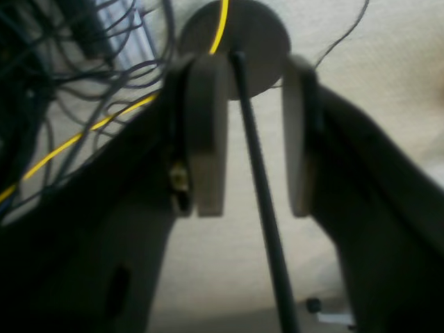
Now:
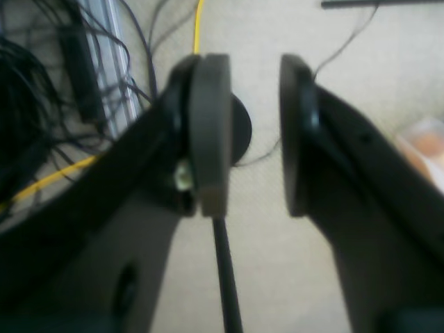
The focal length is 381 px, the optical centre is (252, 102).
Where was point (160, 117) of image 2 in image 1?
on the gripper
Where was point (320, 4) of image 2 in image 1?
out of view
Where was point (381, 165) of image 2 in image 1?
on the gripper
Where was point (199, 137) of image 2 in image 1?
on the gripper
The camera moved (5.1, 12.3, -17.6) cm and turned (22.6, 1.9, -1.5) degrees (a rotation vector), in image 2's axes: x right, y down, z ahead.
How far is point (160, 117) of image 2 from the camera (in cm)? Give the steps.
Match in image 1: it moves with the camera, so can't triangulate
Depth by eye ≈ 9.0 cm
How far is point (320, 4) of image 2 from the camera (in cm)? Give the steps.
Match in image 1: out of view, so can't triangulate
Depth by eye ≈ 83.8 cm
